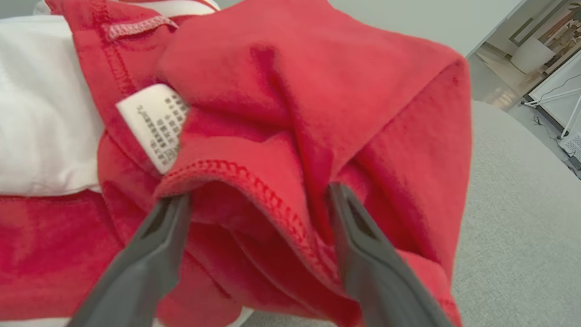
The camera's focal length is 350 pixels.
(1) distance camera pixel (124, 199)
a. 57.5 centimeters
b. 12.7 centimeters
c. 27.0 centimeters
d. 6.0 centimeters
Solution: b.
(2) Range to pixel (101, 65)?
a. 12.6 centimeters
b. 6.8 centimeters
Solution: a.
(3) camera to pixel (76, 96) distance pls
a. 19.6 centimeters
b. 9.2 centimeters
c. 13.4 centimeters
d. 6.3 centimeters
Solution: c.
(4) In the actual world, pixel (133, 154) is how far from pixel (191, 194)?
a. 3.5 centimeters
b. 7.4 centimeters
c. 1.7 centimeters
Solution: a.
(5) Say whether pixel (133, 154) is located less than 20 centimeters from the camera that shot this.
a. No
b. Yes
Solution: b.
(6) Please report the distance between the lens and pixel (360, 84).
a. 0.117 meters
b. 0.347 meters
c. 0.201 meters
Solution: a.
